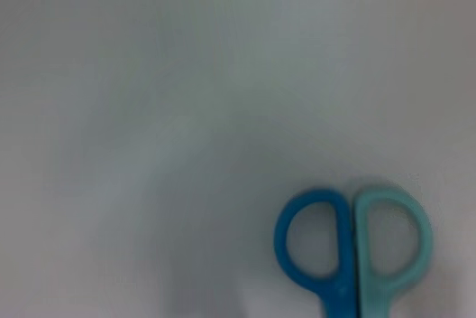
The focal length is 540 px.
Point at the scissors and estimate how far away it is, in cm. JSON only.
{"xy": [349, 295], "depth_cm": 18.1}
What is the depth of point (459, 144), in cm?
18.8
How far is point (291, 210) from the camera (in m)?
0.186
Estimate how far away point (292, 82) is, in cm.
19.1
